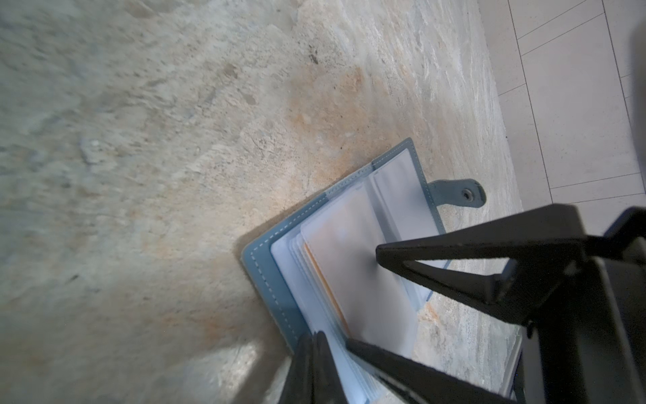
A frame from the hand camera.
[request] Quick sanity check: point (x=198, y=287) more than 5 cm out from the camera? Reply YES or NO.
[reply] YES.
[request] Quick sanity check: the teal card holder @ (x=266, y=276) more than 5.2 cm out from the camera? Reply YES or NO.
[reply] YES.
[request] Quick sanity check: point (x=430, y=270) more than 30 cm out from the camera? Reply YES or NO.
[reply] NO.
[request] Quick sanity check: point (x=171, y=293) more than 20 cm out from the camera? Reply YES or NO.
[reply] NO.
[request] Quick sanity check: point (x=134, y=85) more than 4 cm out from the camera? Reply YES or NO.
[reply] YES.
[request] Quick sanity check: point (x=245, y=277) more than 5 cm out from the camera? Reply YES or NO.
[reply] YES.
